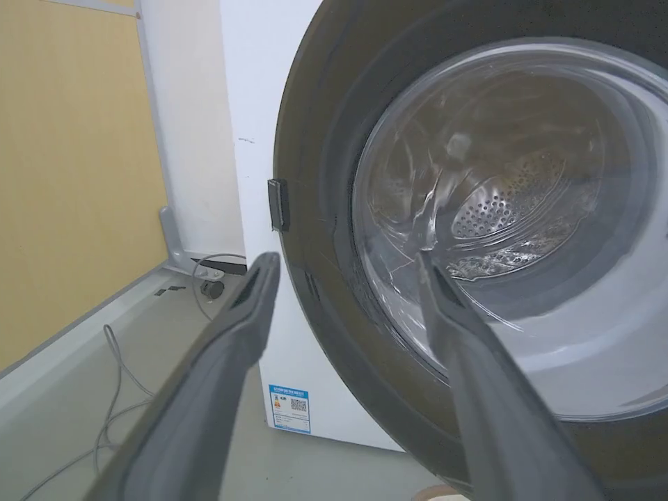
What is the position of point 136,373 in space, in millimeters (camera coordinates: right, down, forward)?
(-452, 281, 797)

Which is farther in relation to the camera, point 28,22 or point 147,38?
point 147,38

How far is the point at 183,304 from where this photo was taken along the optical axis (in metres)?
1.027

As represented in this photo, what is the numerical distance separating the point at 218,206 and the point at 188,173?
128 mm

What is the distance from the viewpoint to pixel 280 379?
55.8 cm

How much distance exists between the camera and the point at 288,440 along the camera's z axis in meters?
0.632

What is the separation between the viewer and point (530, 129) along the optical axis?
1.111 ft

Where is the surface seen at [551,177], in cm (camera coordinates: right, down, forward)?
(24.2, -8.2, 36.2)

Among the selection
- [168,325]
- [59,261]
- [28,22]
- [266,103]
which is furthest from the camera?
[168,325]

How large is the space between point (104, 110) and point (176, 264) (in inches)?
18.83

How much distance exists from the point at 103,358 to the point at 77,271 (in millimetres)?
218

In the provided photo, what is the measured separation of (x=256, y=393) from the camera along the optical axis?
0.724 m

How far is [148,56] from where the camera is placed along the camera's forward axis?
0.905 meters

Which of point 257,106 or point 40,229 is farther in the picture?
point 40,229

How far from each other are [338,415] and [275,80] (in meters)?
0.502

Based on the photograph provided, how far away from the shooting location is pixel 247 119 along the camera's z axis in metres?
0.380

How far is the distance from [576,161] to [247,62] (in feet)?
1.206

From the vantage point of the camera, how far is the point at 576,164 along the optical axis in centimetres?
34.7

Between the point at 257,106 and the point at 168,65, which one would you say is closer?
the point at 257,106

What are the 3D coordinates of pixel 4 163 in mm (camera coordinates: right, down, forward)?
(-623, -164, 642)

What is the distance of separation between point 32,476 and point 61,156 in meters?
0.618

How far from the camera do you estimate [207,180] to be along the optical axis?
1.037m

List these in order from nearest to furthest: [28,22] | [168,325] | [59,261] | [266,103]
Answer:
[266,103], [28,22], [59,261], [168,325]
